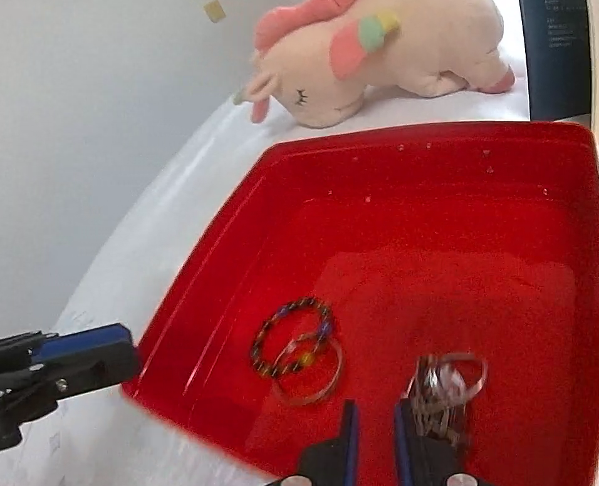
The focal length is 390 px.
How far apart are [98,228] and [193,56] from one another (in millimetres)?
710

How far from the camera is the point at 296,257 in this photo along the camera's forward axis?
12.35 inches

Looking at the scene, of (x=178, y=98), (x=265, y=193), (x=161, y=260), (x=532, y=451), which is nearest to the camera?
(x=532, y=451)

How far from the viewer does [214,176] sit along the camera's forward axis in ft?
1.665

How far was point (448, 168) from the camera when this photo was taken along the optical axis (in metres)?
0.261

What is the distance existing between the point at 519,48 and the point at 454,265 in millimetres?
397

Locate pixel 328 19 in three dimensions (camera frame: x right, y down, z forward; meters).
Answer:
(0.019, -0.248, 0.372)

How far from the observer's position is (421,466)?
2.98 inches

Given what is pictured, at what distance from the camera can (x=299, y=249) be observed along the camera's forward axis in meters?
0.319

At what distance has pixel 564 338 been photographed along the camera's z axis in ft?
0.547

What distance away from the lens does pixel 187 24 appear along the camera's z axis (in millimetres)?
1253

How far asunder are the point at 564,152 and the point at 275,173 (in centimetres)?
22.5

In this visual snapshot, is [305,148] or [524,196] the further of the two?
[305,148]

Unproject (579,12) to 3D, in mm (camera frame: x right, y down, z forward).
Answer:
(212, -210, 215)

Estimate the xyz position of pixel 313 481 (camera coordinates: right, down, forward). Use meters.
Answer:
(0.001, 0.051, 0.072)

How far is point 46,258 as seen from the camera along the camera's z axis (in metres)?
0.967

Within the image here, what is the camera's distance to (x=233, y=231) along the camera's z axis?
0.296m

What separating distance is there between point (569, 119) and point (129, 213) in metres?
0.623

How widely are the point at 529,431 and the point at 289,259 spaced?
0.222 meters

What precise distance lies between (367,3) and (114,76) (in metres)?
1.042

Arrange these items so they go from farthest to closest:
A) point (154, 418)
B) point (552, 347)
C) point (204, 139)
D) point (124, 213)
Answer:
point (124, 213) → point (204, 139) → point (154, 418) → point (552, 347)

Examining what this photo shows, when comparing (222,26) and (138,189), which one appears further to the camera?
(222,26)
